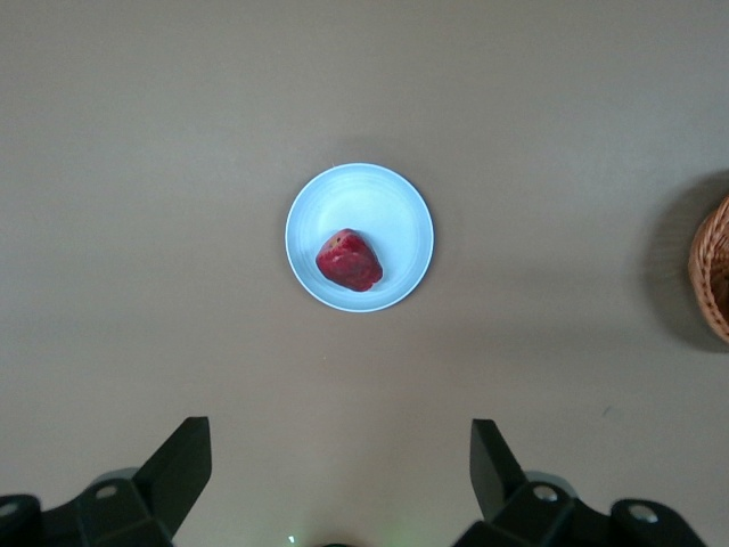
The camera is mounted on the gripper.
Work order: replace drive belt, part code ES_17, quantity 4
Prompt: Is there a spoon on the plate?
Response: No, there is no spoon on the plate.

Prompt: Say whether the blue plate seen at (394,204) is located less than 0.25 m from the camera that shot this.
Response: no

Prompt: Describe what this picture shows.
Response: A dark red, rounded object sits on a light blue plate on a plain greyish surface, with part of a woven basket at the right and black gripper parts along the bottom.

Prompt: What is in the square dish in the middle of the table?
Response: The dish is round, not square, and it holds a dark red object.

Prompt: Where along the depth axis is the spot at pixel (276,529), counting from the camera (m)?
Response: 0.698 m

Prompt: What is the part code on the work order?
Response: ES_17

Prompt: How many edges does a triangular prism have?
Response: Nine edges

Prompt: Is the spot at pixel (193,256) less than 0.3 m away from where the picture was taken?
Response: no

